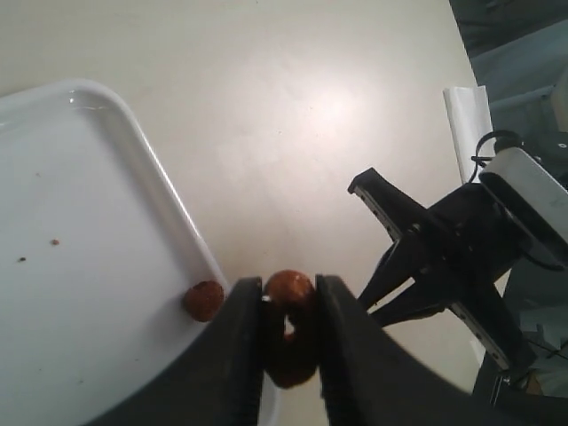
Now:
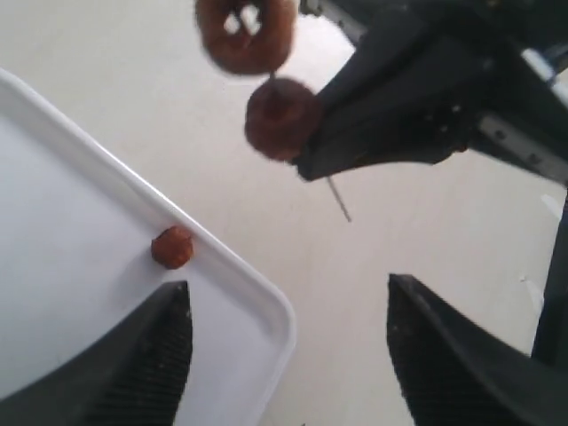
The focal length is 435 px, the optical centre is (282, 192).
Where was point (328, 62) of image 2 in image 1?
[346, 174]
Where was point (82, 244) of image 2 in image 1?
[132, 273]
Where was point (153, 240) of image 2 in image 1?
[190, 288]
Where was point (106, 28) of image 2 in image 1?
[199, 92]
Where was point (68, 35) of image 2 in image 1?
[171, 87]
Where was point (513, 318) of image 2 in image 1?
out of view
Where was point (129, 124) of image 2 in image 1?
[194, 176]
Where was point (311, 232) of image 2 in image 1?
hidden
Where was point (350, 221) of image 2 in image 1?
hidden
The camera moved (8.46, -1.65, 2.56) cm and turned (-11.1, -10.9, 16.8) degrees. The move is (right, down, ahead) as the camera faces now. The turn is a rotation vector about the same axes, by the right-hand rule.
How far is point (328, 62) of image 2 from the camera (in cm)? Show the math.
Same point in image 1: (346, 174)
Lens distortion: small
Corrected for the turn = (346, 174) rotated by (11.1, 10.9, -16.8) degrees = (415, 54)
Parallax in x = 415 − 328 = 87 px
Pixels from centre = 415 − 282 = 133 px
Depth = (focal length × move right − pixels from centre × move ahead) / parallax = (435 × 8.46 − 133 × 2.56) / 87 = (3680.1 − 340.48) / 87 = 3339.62 / 87 = 38.4 cm
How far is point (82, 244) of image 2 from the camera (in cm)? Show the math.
Same point in image 1: (132, 273)
Lens distortion: small
Corrected for the turn = (132, 273) rotated by (11.1, 10.9, -16.8) degrees = (237, 213)
Parallax in x = 237 − 82 = 155 px
Pixels from centre = 237 − 282 = -45 px
Depth = (focal length × move right − pixels from centre × move ahead) / parallax = (435 × 8.46 − (-45) × 2.56) / 155 = (3680.1 − (-115.2)) / 155 = 3795.3 / 155 = 24.5 cm
